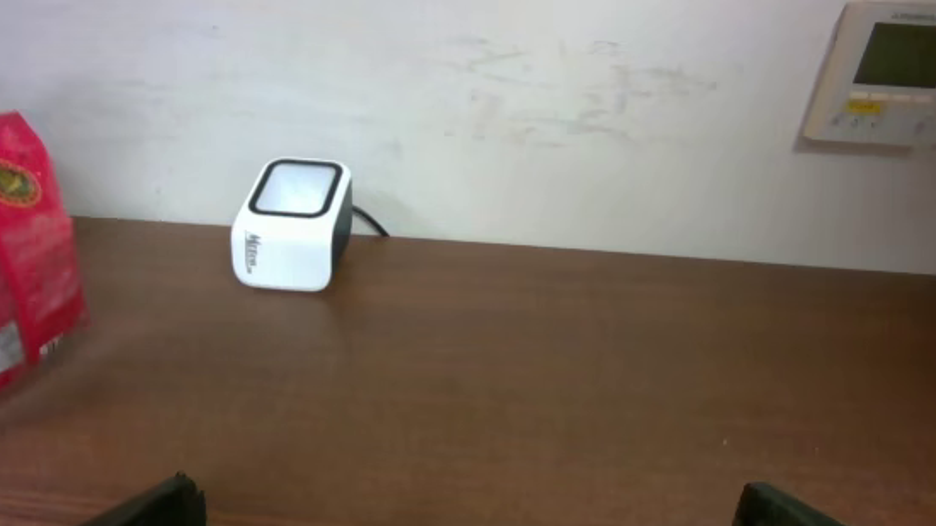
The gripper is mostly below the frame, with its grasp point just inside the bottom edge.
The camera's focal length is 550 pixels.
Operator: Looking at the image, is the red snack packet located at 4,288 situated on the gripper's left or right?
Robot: The red snack packet located at 4,288? left.
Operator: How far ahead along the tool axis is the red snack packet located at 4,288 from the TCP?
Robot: Roughly 0.215 m ahead of the tips.
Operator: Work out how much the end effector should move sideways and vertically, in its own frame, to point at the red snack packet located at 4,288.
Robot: The gripper should go 0.266 m to the left and 0.050 m down.
